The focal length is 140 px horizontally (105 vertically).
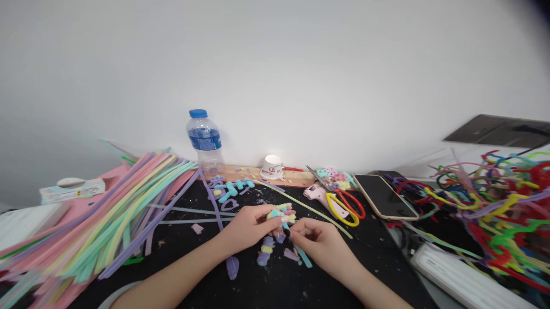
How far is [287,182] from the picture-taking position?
39.4 centimetres

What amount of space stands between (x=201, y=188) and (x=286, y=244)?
0.26 m

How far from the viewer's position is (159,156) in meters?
0.36

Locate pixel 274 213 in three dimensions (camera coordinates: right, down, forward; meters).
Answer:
(0.000, 0.137, 0.237)

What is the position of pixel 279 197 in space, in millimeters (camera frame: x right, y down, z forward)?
(12, 144, 345)

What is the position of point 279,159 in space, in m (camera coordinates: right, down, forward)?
(0.013, 0.019, 0.382)

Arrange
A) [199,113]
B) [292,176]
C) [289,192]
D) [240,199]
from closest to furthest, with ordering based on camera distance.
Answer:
1. [199,113]
2. [240,199]
3. [289,192]
4. [292,176]

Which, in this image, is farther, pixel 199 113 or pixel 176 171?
pixel 176 171

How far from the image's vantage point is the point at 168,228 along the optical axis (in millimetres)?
259

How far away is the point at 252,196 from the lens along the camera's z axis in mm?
336

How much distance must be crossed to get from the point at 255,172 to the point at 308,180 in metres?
0.17

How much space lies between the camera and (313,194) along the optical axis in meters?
0.34

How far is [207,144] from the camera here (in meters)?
0.30

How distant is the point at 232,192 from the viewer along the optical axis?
32.9 centimetres

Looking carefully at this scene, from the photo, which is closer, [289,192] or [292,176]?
[289,192]

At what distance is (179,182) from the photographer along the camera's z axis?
1.159 ft

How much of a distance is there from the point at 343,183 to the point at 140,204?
18.43 inches

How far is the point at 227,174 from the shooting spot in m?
0.41

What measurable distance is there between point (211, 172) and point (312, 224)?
0.32 metres

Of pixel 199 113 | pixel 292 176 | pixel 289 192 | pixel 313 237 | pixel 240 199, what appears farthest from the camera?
pixel 292 176

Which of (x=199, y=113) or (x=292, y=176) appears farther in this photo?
(x=292, y=176)

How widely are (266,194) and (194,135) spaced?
0.26 metres

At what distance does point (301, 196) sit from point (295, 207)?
4.1 cm
